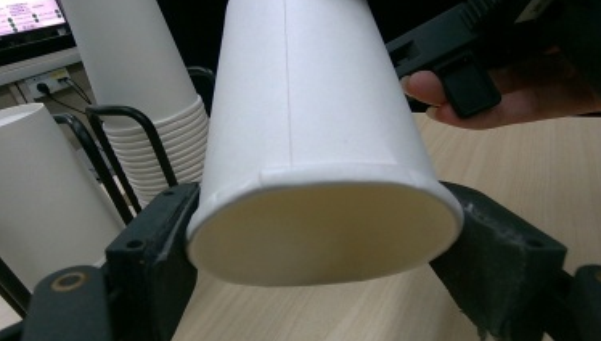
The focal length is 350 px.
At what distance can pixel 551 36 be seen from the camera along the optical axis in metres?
0.142

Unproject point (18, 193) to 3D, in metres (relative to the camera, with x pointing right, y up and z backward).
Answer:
(-0.141, -0.012, -0.167)

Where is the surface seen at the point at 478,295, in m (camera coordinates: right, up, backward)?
(0.037, -0.026, -0.074)

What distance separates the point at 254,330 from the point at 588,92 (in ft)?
0.670

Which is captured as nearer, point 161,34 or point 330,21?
point 330,21

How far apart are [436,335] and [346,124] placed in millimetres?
170

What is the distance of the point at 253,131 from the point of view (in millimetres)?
65

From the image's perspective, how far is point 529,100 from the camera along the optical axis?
155 millimetres

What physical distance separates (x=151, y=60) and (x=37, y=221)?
0.383 feet

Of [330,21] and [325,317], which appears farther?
[325,317]

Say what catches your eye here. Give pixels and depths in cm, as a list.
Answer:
- cup (317, 147): 5.9 cm

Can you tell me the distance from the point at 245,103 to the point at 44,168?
16.0 cm

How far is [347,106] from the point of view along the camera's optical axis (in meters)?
0.066

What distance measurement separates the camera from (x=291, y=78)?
70mm

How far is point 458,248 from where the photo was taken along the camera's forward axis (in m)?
0.079

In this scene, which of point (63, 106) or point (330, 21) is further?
point (63, 106)

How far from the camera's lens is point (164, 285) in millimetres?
66

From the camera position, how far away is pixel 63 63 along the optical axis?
1.358m
